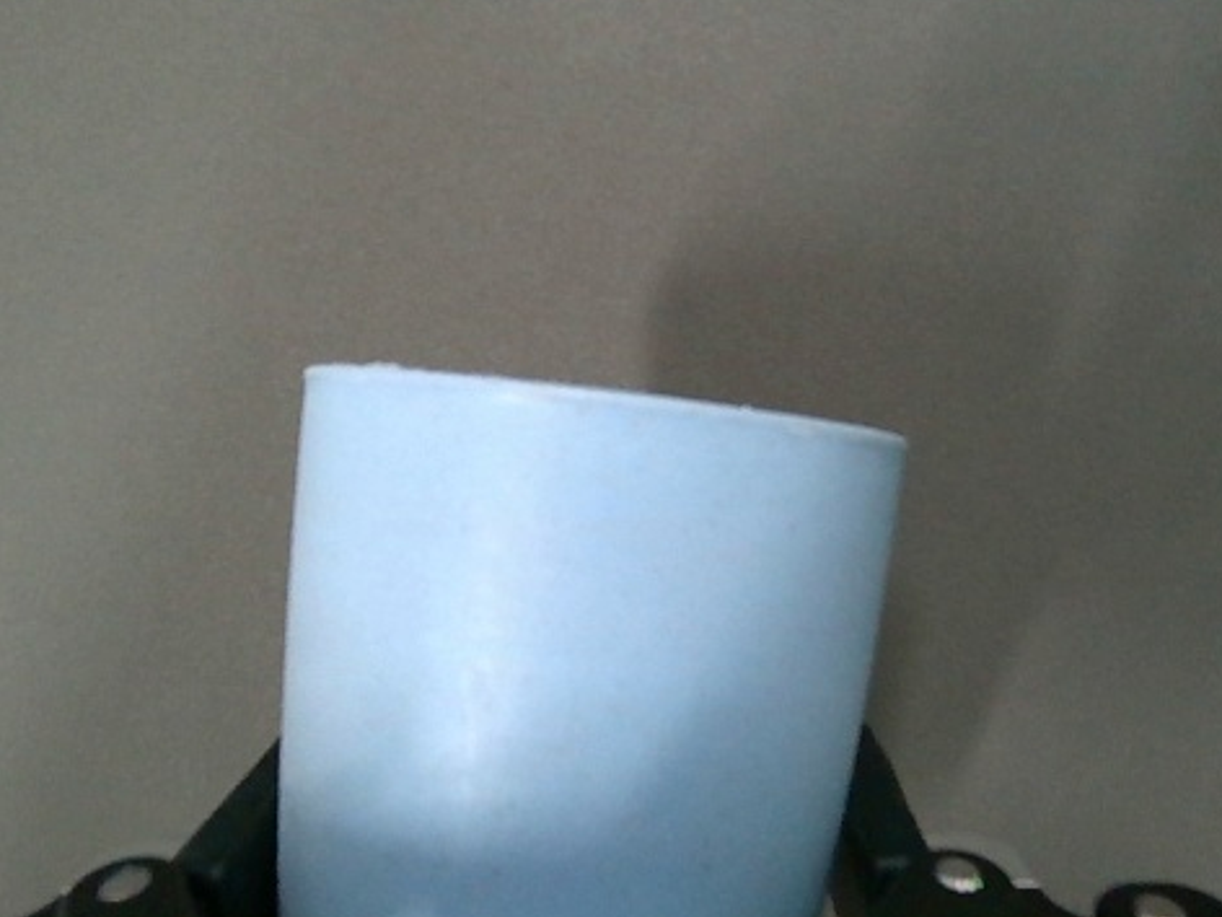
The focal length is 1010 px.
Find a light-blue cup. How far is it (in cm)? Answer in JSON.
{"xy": [583, 612], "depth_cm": 10.2}
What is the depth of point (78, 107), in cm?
22.8
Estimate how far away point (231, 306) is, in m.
0.23
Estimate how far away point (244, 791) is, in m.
0.13
